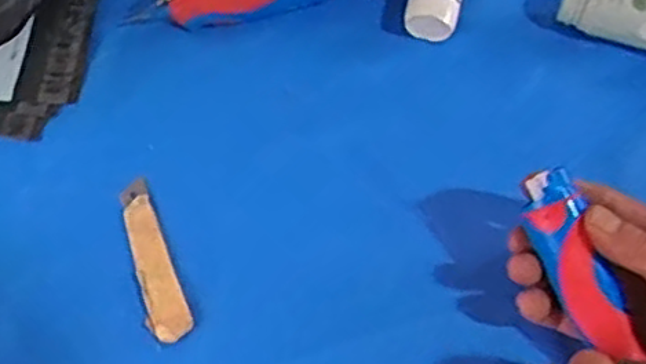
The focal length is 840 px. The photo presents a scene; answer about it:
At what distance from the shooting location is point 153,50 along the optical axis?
1.901ft

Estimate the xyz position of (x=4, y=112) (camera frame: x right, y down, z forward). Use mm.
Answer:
(-218, -48, 562)

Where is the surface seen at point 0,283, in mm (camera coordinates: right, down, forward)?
(-198, 62, 506)

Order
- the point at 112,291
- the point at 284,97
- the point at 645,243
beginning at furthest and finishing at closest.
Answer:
the point at 284,97, the point at 112,291, the point at 645,243

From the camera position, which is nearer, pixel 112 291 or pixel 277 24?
pixel 112 291

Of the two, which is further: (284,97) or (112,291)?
(284,97)

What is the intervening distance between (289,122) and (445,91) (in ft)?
0.345

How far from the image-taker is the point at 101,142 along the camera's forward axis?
0.550 metres

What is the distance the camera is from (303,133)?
1.820 ft

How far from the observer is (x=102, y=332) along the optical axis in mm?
494

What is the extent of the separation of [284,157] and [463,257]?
0.131m

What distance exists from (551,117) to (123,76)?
0.947 feet

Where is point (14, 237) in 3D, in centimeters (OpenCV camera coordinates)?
(-19.5, 3.5, 52.1)

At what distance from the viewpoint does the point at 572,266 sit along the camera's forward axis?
463mm

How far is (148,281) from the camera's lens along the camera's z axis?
1.667 ft

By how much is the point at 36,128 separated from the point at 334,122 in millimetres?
199

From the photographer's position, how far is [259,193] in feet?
1.766

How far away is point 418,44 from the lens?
57.8 centimetres

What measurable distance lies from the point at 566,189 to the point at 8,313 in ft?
1.092

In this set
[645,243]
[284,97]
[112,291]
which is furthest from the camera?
[284,97]

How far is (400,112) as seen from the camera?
556mm

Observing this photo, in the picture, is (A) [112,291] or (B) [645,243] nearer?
(B) [645,243]

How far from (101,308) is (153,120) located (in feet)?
0.427
